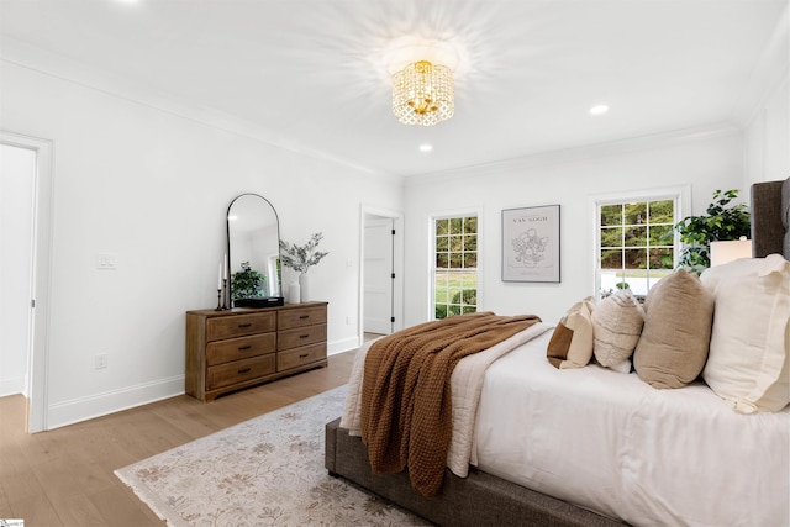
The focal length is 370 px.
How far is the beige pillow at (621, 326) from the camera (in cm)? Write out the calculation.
Endpoints: (626, 290), (605, 367)
Real size ~ 33.8 cm
Size in pixels = sqrt((626 - 605)**2 + (367 - 290)**2) = 80 px
Distance from the camera = focal length * real size / size in pixels = 370 * 33.8 / 80 = 156.3 cm
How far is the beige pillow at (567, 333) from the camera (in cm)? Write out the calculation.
Endpoints: (583, 299), (582, 367)
Real size ~ 30.4 cm
Size in pixels = sqrt((583 - 582)**2 + (367 - 299)**2) = 68 px
Distance from the camera = focal length * real size / size in pixels = 370 * 30.4 / 68 = 165.4 cm
